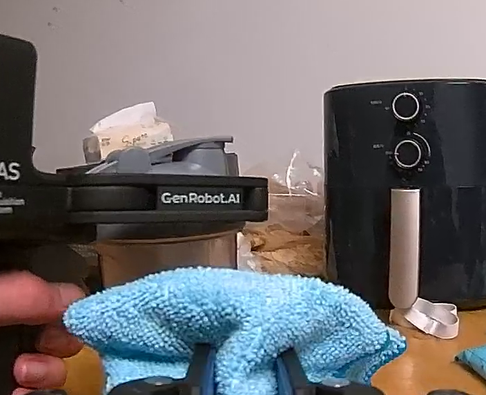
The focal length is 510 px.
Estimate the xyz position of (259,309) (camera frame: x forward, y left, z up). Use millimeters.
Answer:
(119, -4, -26)

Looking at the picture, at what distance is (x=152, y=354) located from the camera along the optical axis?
0.122 m

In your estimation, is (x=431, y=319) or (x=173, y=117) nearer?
(x=431, y=319)

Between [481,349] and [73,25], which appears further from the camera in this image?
[73,25]

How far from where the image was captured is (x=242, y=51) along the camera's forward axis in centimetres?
118.6

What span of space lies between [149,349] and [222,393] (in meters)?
0.022

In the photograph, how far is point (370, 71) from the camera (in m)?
1.064

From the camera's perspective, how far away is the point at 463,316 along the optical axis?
0.585 metres

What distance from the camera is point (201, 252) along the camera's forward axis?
27.8 cm

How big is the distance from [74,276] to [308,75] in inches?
38.14

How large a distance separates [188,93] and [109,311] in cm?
117.2

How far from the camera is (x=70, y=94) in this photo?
1419mm

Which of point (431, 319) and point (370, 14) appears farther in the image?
point (370, 14)

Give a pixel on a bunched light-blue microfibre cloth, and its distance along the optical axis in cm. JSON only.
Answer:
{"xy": [237, 321], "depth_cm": 11.8}

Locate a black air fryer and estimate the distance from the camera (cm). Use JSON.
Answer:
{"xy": [417, 197], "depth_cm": 55.7}

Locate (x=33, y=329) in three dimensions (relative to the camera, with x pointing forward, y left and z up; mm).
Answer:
(203, 90, -56)

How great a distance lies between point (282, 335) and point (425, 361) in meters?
0.402

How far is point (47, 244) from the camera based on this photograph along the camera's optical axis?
21.7 cm

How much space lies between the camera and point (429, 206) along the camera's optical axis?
594 mm
